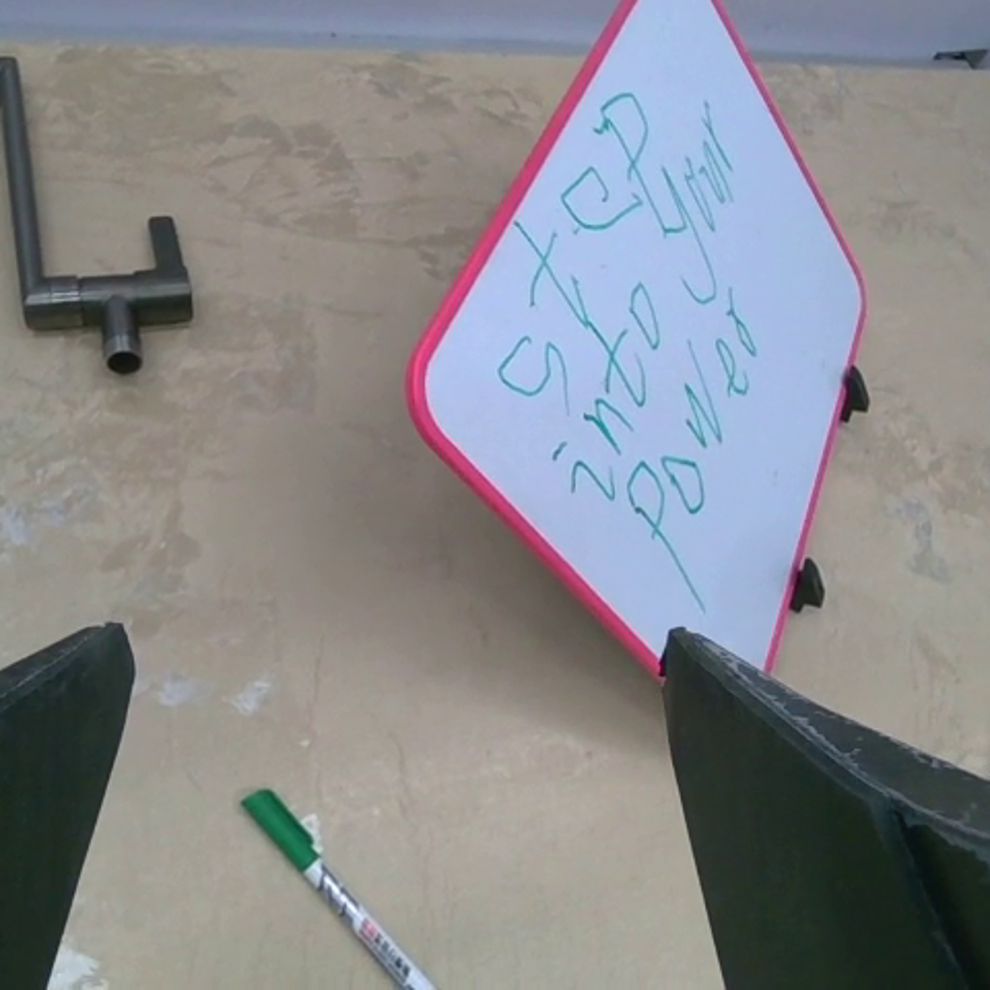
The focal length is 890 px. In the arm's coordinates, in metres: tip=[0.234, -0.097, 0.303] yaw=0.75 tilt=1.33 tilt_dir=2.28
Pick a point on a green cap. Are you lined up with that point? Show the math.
Green cap: at (262, 805)
Spot straight below the gripper: (282, 849)
Error right in the picture ≈ -0.011 m
Error up in the picture ≈ 0.018 m
Picture right, in the arm's axes = (cos(yaw), sin(yaw)) = (cos(0.75), sin(0.75)) = (0.732, 0.682)
Picture up, in the arm's axes = (-sin(yaw), cos(yaw)) = (-0.682, 0.732)
Move = error right × picture right + error up × picture up = -0.011 × (0.732, 0.682) + 0.018 × (-0.682, 0.732) = (-0.020, 0.006) m
New position = tip + move = (0.234, -0.097) + (-0.020, 0.006) = (0.214, -0.091) m
Length of the move = √((-0.020)² + 0.006²) = 0.021 m
Lined up (within 0.02 m)? 0.021 ≥ 0.02, so no
